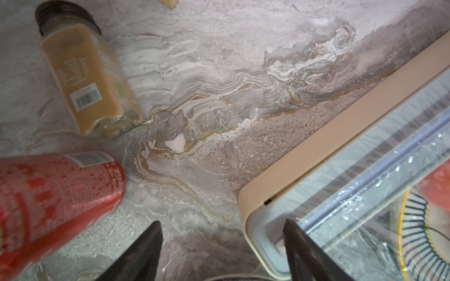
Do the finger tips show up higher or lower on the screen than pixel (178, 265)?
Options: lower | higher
higher
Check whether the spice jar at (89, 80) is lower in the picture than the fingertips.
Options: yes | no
no
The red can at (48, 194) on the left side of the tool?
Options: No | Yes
Yes
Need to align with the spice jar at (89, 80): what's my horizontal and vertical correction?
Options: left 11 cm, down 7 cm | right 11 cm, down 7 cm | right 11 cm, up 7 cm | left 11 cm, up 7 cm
left 11 cm, up 7 cm
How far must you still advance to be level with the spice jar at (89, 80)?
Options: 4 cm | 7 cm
7 cm
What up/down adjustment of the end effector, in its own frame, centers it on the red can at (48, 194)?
Up 2 cm
